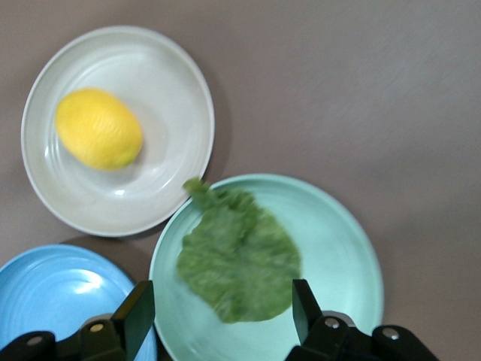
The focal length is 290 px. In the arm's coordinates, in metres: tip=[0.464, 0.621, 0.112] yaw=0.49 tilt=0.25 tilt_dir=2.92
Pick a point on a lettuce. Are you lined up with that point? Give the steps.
Lettuce: pixel (239, 259)
Spot straight below the gripper: (248, 254)
Gap right in the picture ≈ -0.009 m
Gap up in the picture ≈ -0.003 m
Picture right, in the arm's axes = (cos(yaw), sin(yaw)) = (cos(0.49), sin(0.49)) = (0.882, 0.471)
Picture up, in the arm's axes = (-sin(yaw), cos(yaw)) = (-0.471, 0.882)
Move = gap right * picture right + gap up * picture up = -0.009 * (0.882, 0.471) + (-0.003) * (-0.471, 0.882) = (-0.007, -0.007) m
Goal = tip + move = (0.464, 0.621) + (-0.007, -0.007) = (0.457, 0.614) m
Length of the move = sqrt((-0.007)^2 + (-0.007)^2) = 0.010 m
Lined up (within 0.02 m)? 0.010 < 0.02, so yes
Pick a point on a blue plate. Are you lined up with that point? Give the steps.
Blue plate: pixel (55, 286)
Spot straight below the gripper: (248, 254)
Gap right in the picture ≈ -0.199 m
Gap up in the picture ≈ -0.038 m
Picture right, in the arm's axes = (cos(yaw), sin(yaw)) = (cos(0.49), sin(0.49)) = (0.882, 0.471)
Picture up, in the arm's axes = (-sin(yaw), cos(yaw)) = (-0.471, 0.882)
Move = gap right * picture right + gap up * picture up = -0.199 * (0.882, 0.471) + (-0.038) * (-0.471, 0.882) = (-0.158, -0.127) m
Goal = tip + move = (0.464, 0.621) + (-0.158, -0.127) = (0.306, 0.494) m
Length of the move = sqrt((-0.158)^2 + (-0.127)^2) = 0.203 m
Lined up (within 0.02 m)? 0.203 >= 0.02, so no
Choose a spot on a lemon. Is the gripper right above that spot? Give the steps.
Lemon: pixel (98, 128)
Spot straight below the gripper: (248, 254)
Gap right in the picture ≈ -0.113 m
Gap up in the picture ≈ 0.107 m
Picture right, in the arm's axes = (cos(yaw), sin(yaw)) = (cos(0.49), sin(0.49)) = (0.882, 0.471)
Picture up, in the arm's axes = (-sin(yaw), cos(yaw)) = (-0.471, 0.882)
Move = gap right * picture right + gap up * picture up = -0.113 * (0.882, 0.471) + 0.107 * (-0.471, 0.882) = (-0.150, 0.041) m
Goal = tip + move = (0.464, 0.621) + (-0.150, 0.041) = (0.314, 0.662) m
Length of the move = sqrt((-0.150)^2 + 0.041^2) = 0.156 m
Lined up (within 0.02 m)? 0.156 >= 0.02, so no
